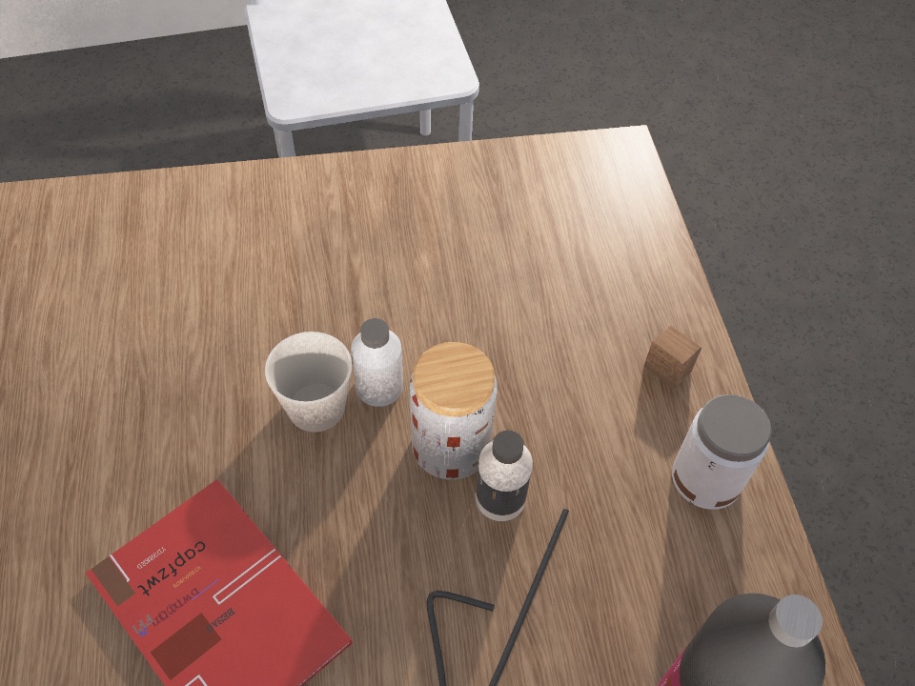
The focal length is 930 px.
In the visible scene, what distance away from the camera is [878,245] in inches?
90.32

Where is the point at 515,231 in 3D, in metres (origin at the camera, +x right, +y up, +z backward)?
(0.075, 0.145, -1.206)

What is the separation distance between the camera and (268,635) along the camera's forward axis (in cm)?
88.9

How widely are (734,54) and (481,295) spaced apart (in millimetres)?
1906

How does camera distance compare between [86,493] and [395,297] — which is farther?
[395,297]

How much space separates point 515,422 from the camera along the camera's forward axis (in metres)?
1.043

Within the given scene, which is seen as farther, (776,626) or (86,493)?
(86,493)

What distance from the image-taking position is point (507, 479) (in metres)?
0.903

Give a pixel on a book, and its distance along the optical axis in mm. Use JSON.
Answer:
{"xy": [216, 600], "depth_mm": 907}

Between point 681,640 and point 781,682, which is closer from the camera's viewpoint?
point 781,682

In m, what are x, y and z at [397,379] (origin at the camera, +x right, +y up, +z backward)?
(-0.066, -0.041, -1.027)

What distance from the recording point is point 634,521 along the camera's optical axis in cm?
97.8

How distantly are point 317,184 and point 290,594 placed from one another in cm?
56.8

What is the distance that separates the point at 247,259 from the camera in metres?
1.169

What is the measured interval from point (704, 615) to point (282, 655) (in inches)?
16.31

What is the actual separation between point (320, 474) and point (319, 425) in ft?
0.177

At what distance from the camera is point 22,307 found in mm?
1118

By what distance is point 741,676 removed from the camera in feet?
2.110
